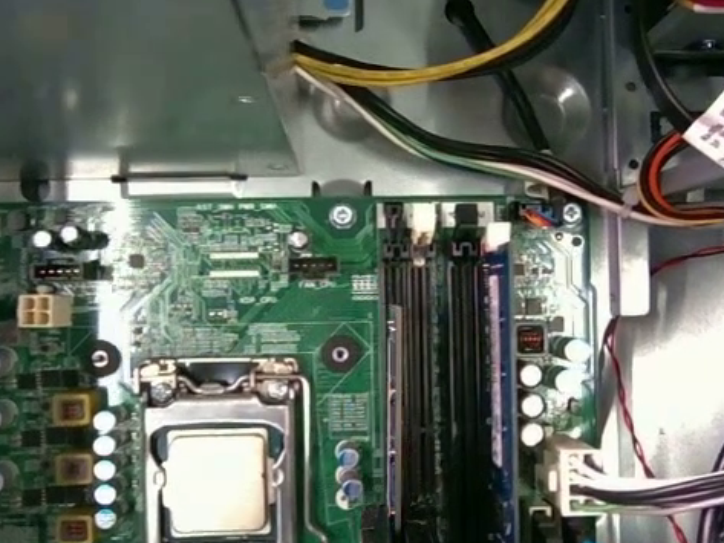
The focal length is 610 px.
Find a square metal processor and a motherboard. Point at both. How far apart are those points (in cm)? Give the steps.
Square metal processor: pixel (216, 468), depth ≈ 18.4 cm
Motherboard: pixel (141, 399), depth ≈ 18.7 cm
Difference in the image plane ≈ 3.1 cm
Depth difference = 18.7 - 18.4 = 0.3 cm
Distance = √(difference in the image plane² + depth difference²) = √(3.1² + 0.3²) = 3.1 cm
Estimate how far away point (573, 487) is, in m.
0.169
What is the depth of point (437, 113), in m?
0.204
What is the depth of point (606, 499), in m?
0.161
